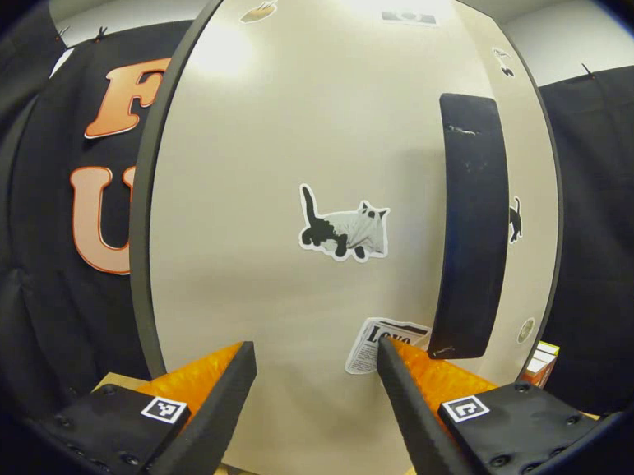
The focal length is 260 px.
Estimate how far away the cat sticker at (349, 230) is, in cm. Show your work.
True size ~ 5.1 cm
Endpoints: (305, 218), (387, 241)
Apparent size = sqrt((387 - 305)**2 + (241 - 218)**2) = 85 px
Distance from the camera = focal length * true size / apparent size = 260 * 5.1 / 85 = 15.6 cm
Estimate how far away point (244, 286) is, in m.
0.141
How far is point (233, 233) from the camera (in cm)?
14.1
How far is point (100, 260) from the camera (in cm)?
50.6
